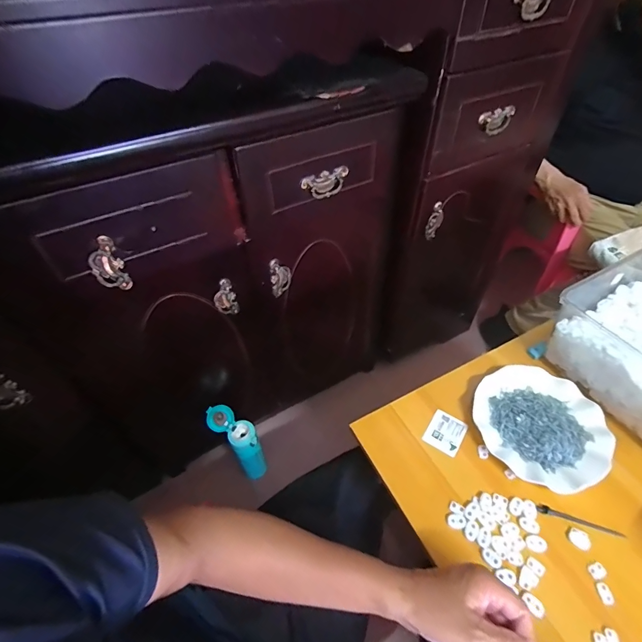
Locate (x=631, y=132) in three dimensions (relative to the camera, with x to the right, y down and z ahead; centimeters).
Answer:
(83.0, -50.5, 95.3)

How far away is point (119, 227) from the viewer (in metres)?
0.500

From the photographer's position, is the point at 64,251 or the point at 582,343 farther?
the point at 582,343

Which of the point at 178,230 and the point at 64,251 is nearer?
the point at 64,251

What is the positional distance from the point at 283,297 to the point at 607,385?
57.2 cm

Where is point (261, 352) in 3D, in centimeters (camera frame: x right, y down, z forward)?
(-13.4, 7.0, 83.3)

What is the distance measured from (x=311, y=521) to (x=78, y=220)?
1.679 ft

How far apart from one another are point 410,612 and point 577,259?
100.9cm

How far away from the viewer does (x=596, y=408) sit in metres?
0.538

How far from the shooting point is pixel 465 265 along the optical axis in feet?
3.241

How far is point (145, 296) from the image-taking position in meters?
0.596

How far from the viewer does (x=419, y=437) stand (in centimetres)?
54.1

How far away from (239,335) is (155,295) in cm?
20.5

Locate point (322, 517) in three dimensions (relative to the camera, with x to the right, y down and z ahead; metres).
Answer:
(0.002, 0.287, 0.546)

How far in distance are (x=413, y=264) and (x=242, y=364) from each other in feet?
1.553

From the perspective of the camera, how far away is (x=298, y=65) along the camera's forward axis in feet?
1.712

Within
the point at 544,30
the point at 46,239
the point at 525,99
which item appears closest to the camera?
the point at 46,239

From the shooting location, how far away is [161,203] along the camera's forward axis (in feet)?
1.681

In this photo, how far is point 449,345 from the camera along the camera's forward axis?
1.249 meters

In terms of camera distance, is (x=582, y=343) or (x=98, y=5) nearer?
(x=98, y=5)

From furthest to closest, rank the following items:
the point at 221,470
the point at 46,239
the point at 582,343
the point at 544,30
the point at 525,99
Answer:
the point at 221,470 → the point at 525,99 → the point at 544,30 → the point at 582,343 → the point at 46,239

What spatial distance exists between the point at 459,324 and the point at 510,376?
0.684 m

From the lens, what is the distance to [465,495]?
48.2cm
